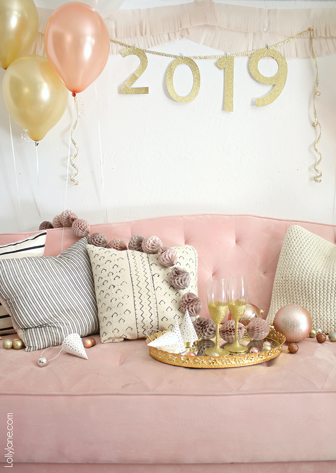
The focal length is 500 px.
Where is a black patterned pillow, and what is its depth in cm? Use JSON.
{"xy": [138, 291], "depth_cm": 163.4}
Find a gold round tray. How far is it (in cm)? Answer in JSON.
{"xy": [223, 360], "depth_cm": 138.3}
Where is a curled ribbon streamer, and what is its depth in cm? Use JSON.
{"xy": [316, 119], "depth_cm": 208.7}
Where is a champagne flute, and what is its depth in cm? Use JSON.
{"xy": [217, 310], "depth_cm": 141.8}
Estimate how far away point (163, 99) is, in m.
2.102
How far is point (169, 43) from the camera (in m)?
2.094
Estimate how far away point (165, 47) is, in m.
2.095
